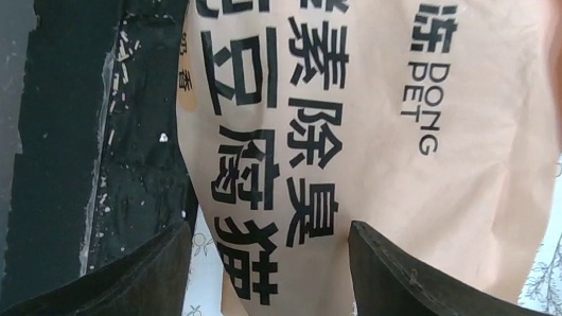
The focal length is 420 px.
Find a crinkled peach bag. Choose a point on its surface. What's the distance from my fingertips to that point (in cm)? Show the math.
Where the fingertips would meet: pixel (269, 231), depth ≈ 14.9 cm
Crinkled peach bag: pixel (370, 74), depth ≈ 14.0 cm
Forward = object depth - fingertip depth = 14.0 - 14.9 = -0.9 cm
Right of the fingertips ≈ 3.4 cm
Down from the fingertips ≈ -5.4 cm
Straight-line distance = √(forward² + right² + down²) = √((-0.9)² + 3.4² + (-5.4)²) = 6.4 cm
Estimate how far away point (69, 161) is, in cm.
27.4
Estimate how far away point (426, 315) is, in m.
0.07
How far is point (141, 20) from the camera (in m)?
0.27
